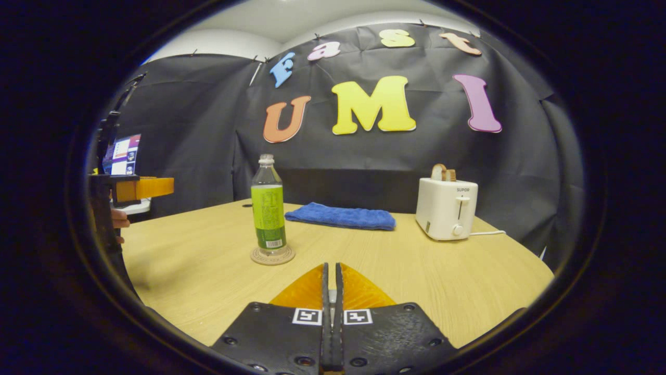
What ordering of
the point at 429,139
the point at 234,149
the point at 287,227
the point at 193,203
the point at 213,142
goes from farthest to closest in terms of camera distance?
the point at 234,149 > the point at 213,142 > the point at 193,203 > the point at 429,139 > the point at 287,227

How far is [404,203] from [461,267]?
0.40 m

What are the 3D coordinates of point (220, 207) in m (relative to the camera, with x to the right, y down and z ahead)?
(-0.541, 0.081, 0.648)

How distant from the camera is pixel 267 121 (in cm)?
84.5

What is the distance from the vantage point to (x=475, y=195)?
0.952ft

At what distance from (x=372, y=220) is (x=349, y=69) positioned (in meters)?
0.81

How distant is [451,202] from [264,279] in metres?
0.41

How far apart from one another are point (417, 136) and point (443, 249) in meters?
0.45

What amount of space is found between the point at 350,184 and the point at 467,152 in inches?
19.13

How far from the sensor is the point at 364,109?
0.60 m

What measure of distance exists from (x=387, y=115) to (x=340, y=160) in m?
0.28

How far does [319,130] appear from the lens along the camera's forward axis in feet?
2.31

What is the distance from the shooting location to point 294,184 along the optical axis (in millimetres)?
768

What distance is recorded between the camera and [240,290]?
164 millimetres

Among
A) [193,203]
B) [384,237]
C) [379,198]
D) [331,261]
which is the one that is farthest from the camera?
[193,203]

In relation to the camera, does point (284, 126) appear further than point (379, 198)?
Yes

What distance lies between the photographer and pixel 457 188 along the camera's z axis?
300 mm

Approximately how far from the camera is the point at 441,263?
23.8 cm

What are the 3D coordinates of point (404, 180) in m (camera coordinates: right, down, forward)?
(0.256, -0.048, 0.567)

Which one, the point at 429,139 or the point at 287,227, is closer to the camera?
the point at 287,227

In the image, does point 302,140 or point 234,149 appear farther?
point 234,149

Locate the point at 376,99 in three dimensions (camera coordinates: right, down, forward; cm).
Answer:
(17.6, -43.6, 57.3)

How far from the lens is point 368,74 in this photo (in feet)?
1.88
